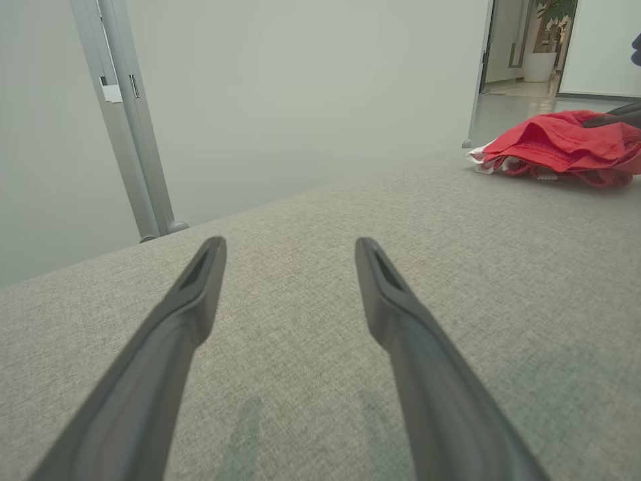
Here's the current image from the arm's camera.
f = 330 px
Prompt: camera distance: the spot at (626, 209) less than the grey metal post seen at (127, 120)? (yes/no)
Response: yes

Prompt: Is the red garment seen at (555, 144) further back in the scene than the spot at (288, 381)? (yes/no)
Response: yes

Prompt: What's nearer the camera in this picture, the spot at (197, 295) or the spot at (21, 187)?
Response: the spot at (197, 295)

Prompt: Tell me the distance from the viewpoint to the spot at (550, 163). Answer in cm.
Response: ~34.8 cm

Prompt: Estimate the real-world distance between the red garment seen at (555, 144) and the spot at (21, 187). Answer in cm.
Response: ~67.6 cm

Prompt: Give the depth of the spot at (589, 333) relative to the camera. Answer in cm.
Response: ~16.9 cm

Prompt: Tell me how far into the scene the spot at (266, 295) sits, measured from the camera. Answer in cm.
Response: ~19.1 cm

